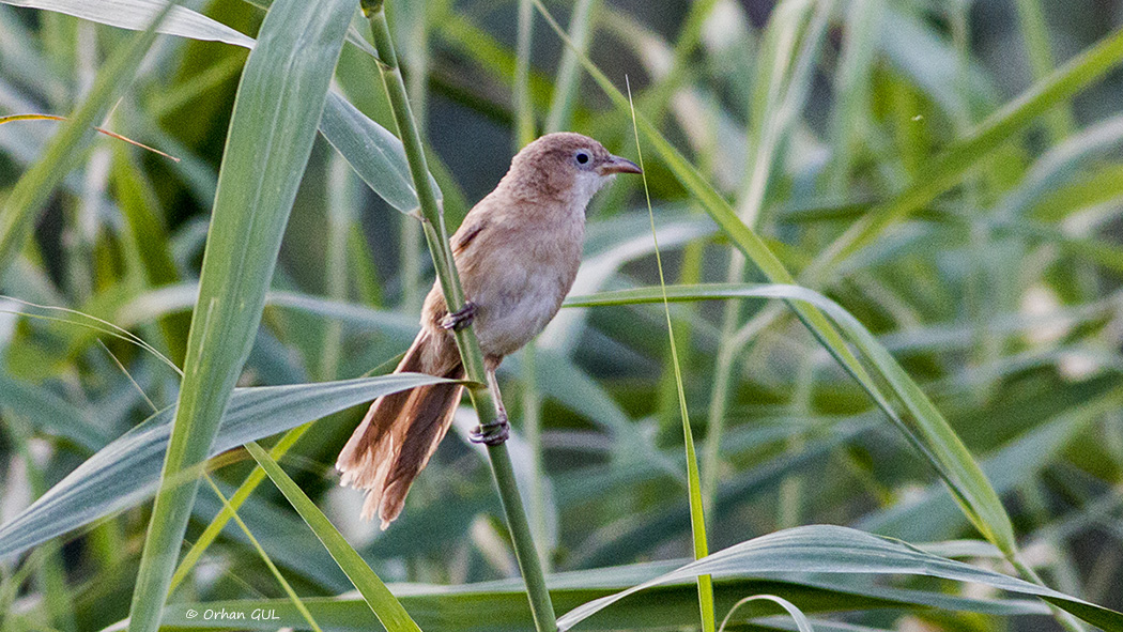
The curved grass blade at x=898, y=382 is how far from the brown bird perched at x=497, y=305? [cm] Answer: It comes to 14.5 cm.
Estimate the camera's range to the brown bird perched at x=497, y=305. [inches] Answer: Around 19.8 in.
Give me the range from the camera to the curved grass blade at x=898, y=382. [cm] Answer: Somewhere near 51.8 cm.
